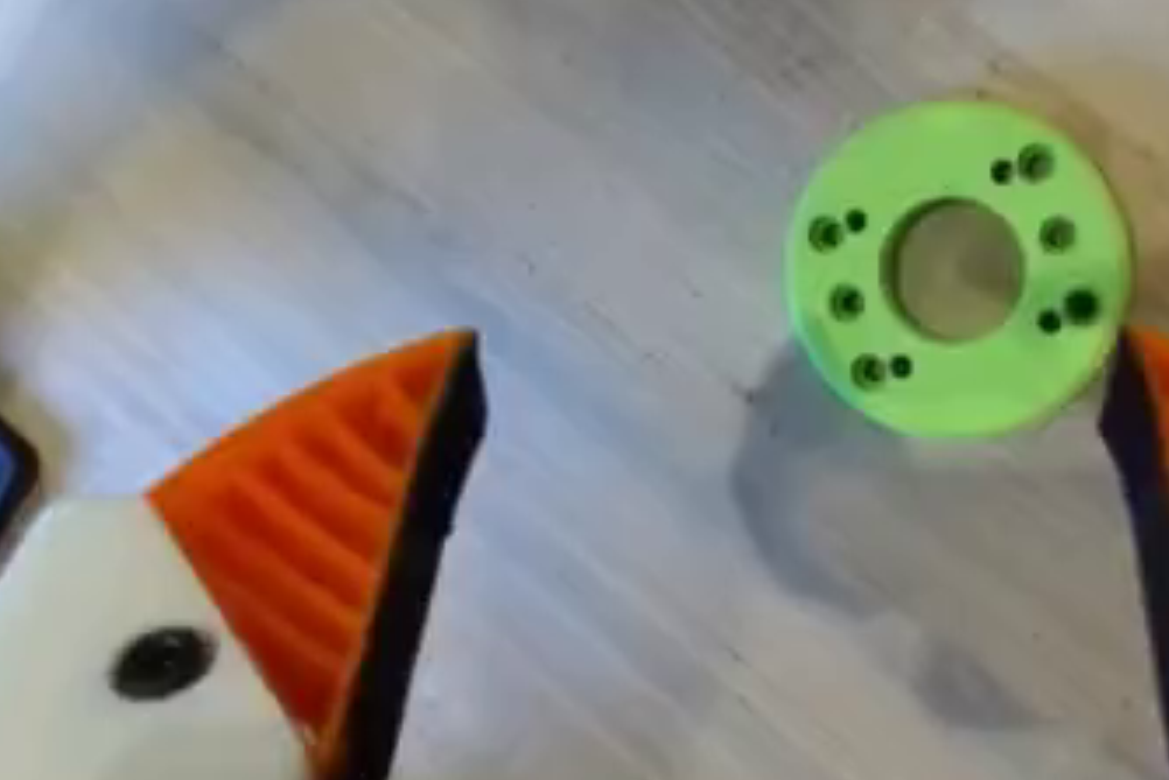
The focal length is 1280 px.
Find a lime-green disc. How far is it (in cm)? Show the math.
Position in the image: (964, 274)
Edges: (789, 269), (1128, 269)
Size in the image = 1128 - 789 = 339 px
True size ≈ 8.7 cm
Distance = focal length · true size / size in the image = 1280 · 8.7 / 339 = 32.8 cm
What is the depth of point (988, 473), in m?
0.351
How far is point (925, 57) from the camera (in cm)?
35.0
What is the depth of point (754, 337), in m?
0.366
